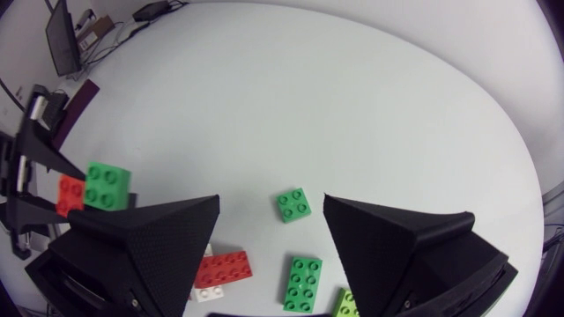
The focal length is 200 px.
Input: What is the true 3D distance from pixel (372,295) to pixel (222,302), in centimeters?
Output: 20.3 centimeters
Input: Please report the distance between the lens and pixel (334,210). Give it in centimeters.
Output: 10.1 centimeters
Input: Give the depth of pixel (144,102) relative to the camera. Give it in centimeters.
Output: 36.0 centimeters
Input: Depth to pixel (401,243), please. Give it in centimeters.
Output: 4.7 centimeters
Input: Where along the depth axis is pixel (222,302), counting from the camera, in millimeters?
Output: 181 millimeters
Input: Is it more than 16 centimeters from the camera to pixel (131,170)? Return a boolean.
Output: true
